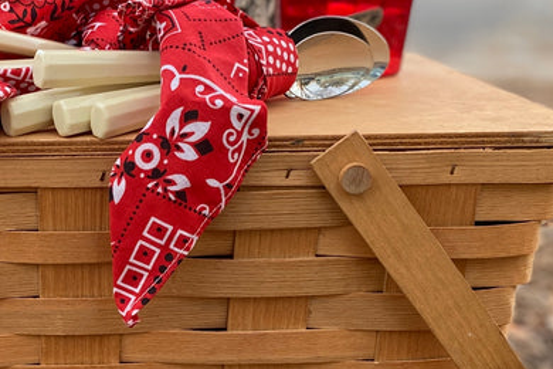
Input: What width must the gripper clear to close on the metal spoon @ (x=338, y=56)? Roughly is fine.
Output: About 4 cm.
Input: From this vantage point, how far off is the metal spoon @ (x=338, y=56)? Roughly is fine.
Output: About 64 cm.
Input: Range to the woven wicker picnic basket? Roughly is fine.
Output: About 61 cm.
